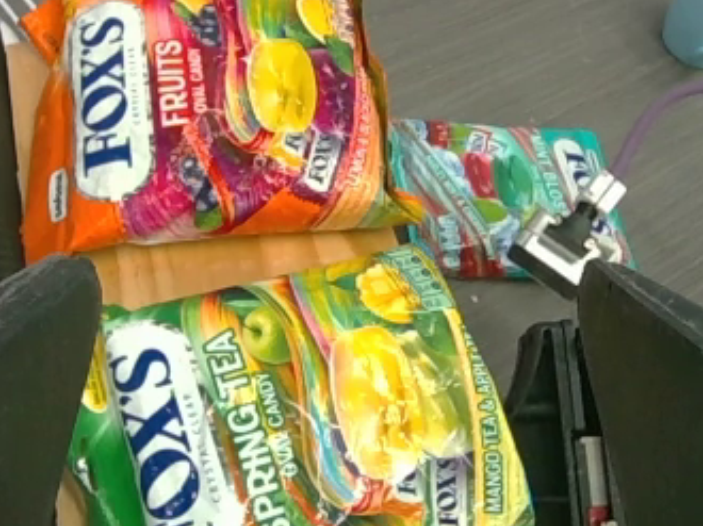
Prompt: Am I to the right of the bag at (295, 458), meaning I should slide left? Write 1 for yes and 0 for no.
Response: 1

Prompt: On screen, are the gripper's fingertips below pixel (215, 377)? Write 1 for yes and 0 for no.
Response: 0

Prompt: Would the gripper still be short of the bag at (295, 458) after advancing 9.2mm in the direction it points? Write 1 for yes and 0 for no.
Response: 1

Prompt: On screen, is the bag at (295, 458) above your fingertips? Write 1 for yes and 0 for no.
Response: 0

